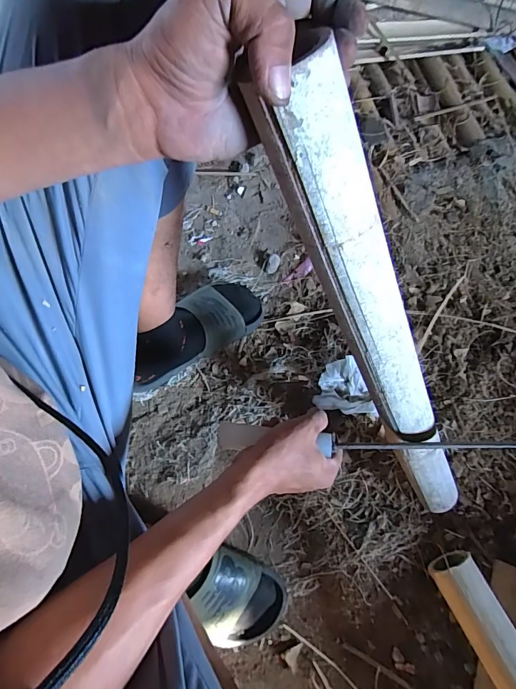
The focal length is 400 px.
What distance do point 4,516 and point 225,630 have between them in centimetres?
42.9

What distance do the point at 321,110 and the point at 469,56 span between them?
106.9 centimetres

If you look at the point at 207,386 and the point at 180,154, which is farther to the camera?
the point at 207,386

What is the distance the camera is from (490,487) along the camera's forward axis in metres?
0.670

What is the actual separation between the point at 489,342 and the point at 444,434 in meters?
0.217

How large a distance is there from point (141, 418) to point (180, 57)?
58.4 centimetres

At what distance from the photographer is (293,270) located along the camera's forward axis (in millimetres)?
812

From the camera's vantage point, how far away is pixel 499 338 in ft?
2.519

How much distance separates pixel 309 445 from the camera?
40.8 cm

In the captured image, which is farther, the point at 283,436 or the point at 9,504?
the point at 283,436

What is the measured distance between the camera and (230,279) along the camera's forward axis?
790 millimetres

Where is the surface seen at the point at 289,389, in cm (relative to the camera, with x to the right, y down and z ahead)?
(5.7, 8.2, 72.1)

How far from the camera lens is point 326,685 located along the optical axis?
57.9cm

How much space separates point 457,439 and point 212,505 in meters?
0.508

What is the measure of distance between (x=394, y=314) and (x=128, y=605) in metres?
0.315

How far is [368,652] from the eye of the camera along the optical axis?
601 mm

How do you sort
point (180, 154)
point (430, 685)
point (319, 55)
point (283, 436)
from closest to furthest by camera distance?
point (319, 55) < point (180, 154) < point (283, 436) < point (430, 685)

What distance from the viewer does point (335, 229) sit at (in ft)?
0.913

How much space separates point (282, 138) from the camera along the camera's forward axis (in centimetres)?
24.2

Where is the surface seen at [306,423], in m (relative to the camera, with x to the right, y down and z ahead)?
(0.050, 0.081, 0.411)

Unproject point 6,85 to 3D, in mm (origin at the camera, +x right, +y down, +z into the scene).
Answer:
(-166, -170, 262)

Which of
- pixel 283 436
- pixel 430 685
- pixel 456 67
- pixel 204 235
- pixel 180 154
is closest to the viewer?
pixel 180 154
